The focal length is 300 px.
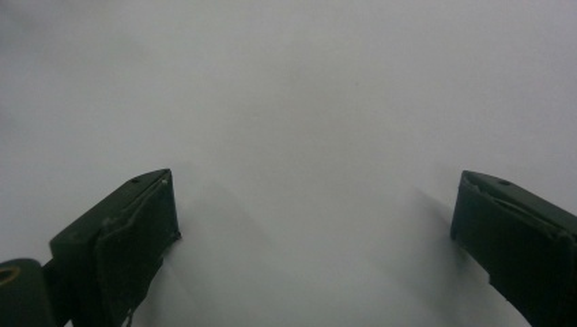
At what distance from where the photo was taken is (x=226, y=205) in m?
0.115

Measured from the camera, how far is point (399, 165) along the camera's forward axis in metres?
0.122

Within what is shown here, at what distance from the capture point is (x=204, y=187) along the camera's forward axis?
0.117m

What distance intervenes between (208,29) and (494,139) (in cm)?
14.4

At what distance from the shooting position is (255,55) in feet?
0.476

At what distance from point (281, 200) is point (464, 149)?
0.264ft

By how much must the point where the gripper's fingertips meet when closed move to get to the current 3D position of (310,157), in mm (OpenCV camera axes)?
(1, -9, 11)

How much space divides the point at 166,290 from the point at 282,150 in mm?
67

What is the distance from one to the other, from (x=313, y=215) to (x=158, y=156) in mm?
68

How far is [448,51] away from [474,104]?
3.1 cm

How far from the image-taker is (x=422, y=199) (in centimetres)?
11.7

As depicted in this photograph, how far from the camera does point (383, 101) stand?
5.27 inches

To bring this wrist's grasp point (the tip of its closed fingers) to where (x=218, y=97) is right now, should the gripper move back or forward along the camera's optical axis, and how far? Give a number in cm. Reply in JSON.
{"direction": "forward", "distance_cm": 2.3}

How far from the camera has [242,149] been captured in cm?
12.5

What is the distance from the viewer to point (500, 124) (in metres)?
0.128

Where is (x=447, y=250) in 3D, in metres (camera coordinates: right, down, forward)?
(0.059, 0.032, 0.110)

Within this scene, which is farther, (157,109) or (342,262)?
(157,109)

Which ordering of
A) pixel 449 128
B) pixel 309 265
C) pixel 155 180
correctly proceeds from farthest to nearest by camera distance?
pixel 449 128, pixel 309 265, pixel 155 180

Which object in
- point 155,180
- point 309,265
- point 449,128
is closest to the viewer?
point 155,180

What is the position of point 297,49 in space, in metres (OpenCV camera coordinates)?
(0.005, -0.056, 0.146)

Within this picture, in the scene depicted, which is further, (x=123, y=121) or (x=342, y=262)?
(x=123, y=121)

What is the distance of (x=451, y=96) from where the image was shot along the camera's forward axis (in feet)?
0.441

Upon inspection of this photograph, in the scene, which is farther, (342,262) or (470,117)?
(470,117)

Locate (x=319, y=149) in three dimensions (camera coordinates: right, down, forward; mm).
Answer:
(13, -6, 125)

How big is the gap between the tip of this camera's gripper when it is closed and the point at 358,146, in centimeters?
2.8

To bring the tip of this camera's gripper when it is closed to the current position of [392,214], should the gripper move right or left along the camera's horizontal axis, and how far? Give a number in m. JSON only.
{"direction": "right", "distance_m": 0.032}
